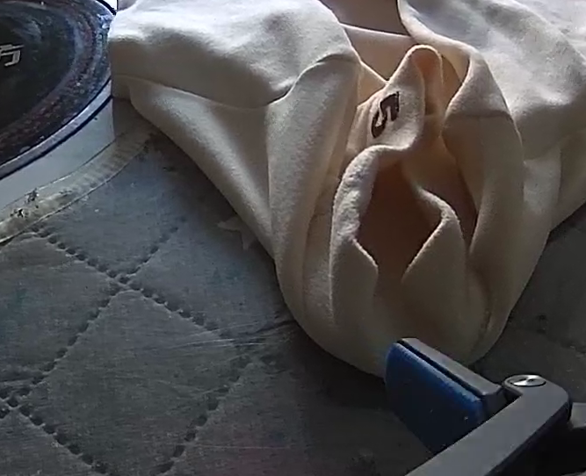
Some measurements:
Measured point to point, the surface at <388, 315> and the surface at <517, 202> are 5.7 cm apart.
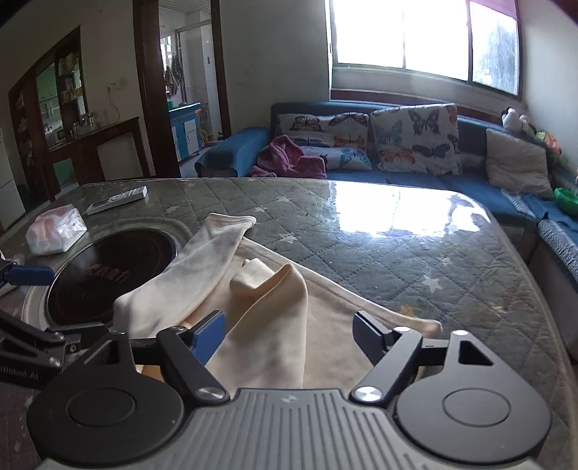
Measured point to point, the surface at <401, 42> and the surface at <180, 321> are 281.5 cm apart.
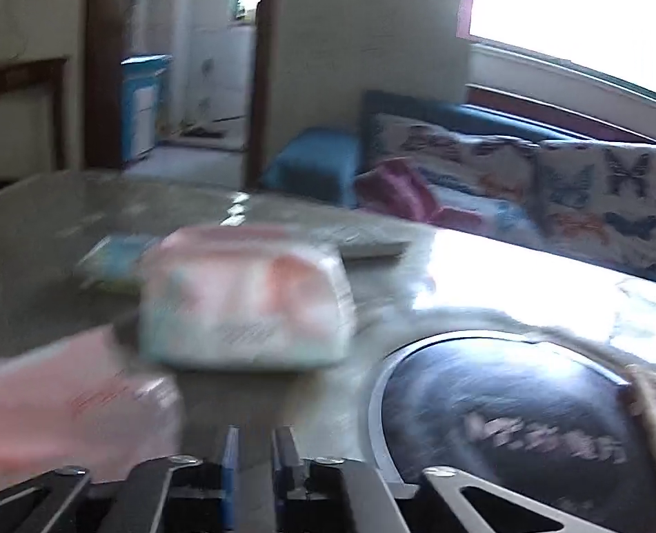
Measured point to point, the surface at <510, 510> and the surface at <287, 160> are 125.4 cm apart.
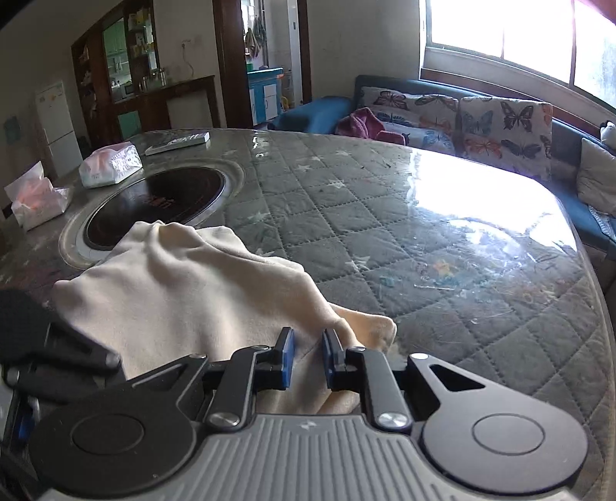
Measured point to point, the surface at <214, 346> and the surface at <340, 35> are 213.6 cm apart.
